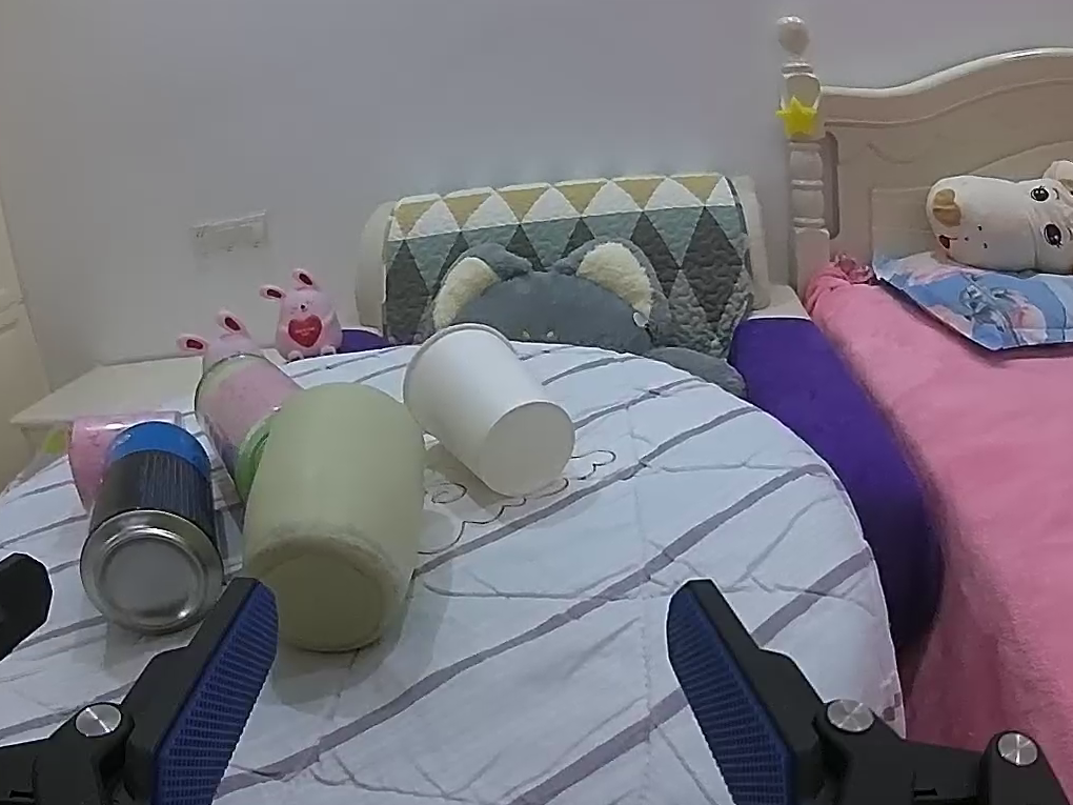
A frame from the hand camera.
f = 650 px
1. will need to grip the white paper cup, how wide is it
Looks like 2.2 in.
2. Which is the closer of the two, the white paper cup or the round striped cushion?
The round striped cushion, by the look of it.
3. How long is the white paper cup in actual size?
Probably 4.2 in.
